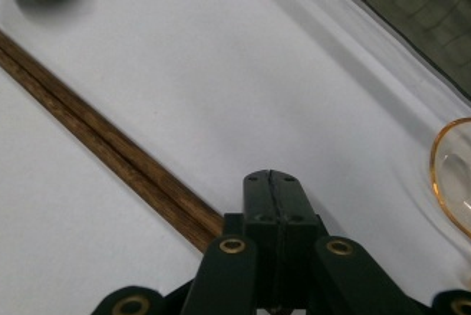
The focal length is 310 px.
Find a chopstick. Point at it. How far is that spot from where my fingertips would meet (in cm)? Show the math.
Where the fingertips would meet: at (261, 191), depth ≈ 11.2 cm
Chopstick: at (160, 189), depth ≈ 11.5 cm
Forward = object depth − fingertip depth = 11.5 − 11.2 = 0.3 cm
Right of the fingertips ≈ -3.7 cm
Down from the fingertips ≈ 0.0 cm
Total distance = √(forward² + right² + down²) = √(0.3² + (-3.7)² + 0.0²) = 3.7 cm
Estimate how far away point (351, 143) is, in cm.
12.1
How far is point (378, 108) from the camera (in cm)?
12.7
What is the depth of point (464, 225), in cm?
11.0
